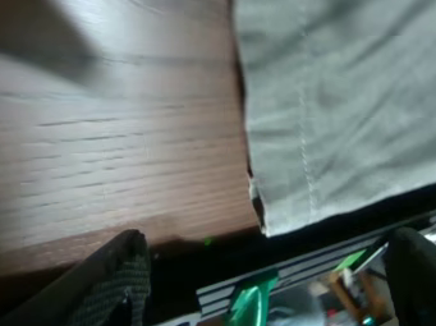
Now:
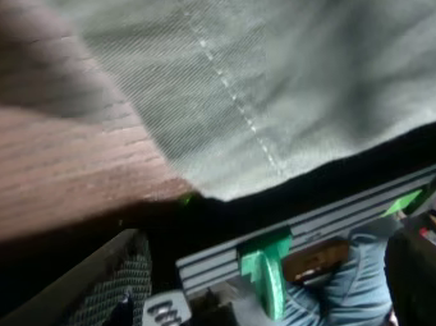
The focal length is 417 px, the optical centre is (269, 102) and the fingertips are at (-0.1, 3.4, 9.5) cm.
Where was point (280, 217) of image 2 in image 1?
[271, 262]
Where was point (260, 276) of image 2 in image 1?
[243, 314]
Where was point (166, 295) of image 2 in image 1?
[186, 317]
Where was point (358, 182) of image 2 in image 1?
[328, 238]
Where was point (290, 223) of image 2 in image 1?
[277, 266]
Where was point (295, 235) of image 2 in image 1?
[279, 278]
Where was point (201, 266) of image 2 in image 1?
[213, 296]
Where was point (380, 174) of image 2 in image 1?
[345, 233]
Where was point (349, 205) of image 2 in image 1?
[319, 256]
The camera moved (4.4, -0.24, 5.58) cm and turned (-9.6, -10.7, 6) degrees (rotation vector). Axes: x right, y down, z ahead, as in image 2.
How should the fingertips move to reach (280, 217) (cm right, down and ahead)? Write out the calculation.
Match in image 1: (271, 262)
Lens distortion: small
With the camera's turn undone = (271, 262) rotated by (9.6, 10.7, -6) degrees = (361, 183)
Parallax in x = 361 − 280 = 81 px
Pixels from centre = 361 − 269 = 92 px
Depth = (focal length × move right − pixels from centre × move ahead) / parallax = (417 × 4.4 − 92 × 5.58) / 81 = (1834.8 − 513.36) / 81 = 1321.44 / 81 = 16.3 cm
Right of the camera = (x − centre x) × depth / focal length = (280 − 269) × 16.3 / 417 = 0.4 cm
Down from the camera = (y − centre y) × depth / focal length = (217 − 102) × 16.3 / 417 = 4.5 cm
Offset = (right, down, depth) − fingertips = (0.4, 4.5, 16.3) − (-0.1, 3.4, 9.5) = (0.5, 1.1, 6.8) cm
Would closing now pinch that exact spot? no
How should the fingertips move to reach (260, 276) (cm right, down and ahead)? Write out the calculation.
Match in image 1: (243, 314)
Lens distortion: small
With the camera's turn undone = (243, 314) rotated by (9.6, 10.7, -6) degrees = (338, 231)
Parallax in x = 338 − 260 = 78 px
Pixels from centre = 338 − 269 = 69 px
Depth = (focal length × move right − pixels from centre × move ahead) / parallax = (417 × 4.4 − 69 × 5.58) / 78 = (1834.8 − 385.02) / 78 = 1449.78 / 78 = 18.6 cm
Right of the camera = (x − centre x) × depth / focal length = (260 − 269) × 18.6 / 417 = -0.4 cm
Down from the camera = (y − centre y) × depth / focal length = (276 − 102) × 18.6 / 417 = 7.8 cm
Offset = (right, down, depth) − fingertips = (-0.4, 7.8, 18.6) − (-0.1, 3.4, 9.5) = (-0.3, 4.4, 9.1) cm
Would closing now pinch that exact spot? no
